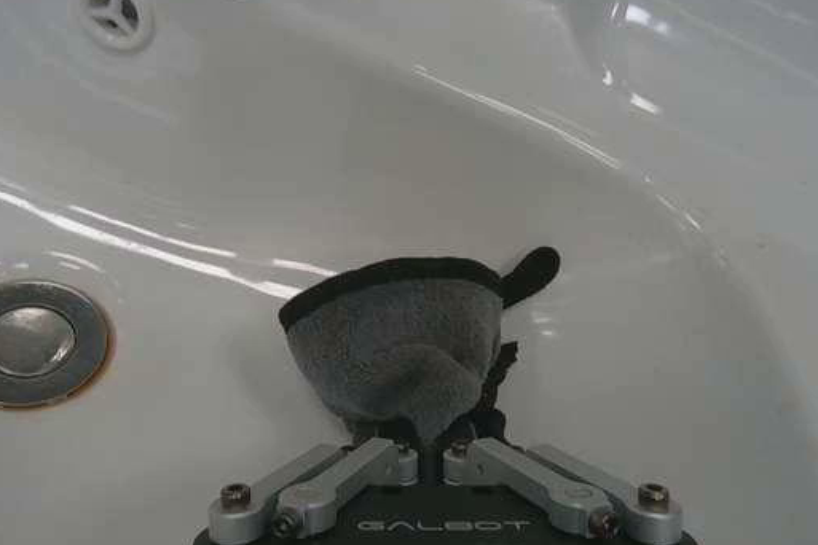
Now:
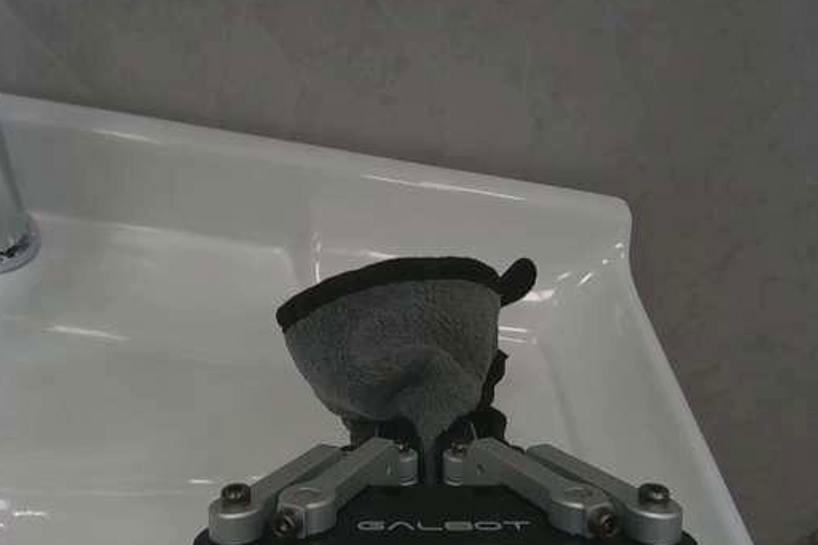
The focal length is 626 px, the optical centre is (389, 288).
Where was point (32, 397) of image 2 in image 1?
[204, 109]
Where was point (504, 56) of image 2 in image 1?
out of view
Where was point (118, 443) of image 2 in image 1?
[299, 208]
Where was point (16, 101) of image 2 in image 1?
out of view
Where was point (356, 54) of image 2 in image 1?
out of view
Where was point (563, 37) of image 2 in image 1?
out of view
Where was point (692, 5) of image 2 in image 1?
out of view
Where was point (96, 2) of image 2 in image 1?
out of view
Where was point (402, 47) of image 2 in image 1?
out of view
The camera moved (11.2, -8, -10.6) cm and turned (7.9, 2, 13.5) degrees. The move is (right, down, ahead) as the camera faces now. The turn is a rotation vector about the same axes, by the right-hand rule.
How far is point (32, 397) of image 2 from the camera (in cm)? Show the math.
Match in image 1: (204, 109)
Lens distortion: small
Without the rotation = (204, 109) rotated by (-7.9, -2, -13.5) degrees = (159, 247)
Parallax in y = 247 - 397 = -150 px
Pixels from centre = 247 - 288 = -41 px
Depth = (focal length * move down - pixels from centre * move ahead) / parallax = (626 * (-8) - (-41) * (-10.6)) / (-150) = (-5008 - 434.6) / (-150) = -5442.6 / (-150) = 36.3 cm
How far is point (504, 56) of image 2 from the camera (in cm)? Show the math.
Match in image 1: out of view, so can't triangulate
Depth by eye: about 37.7 cm
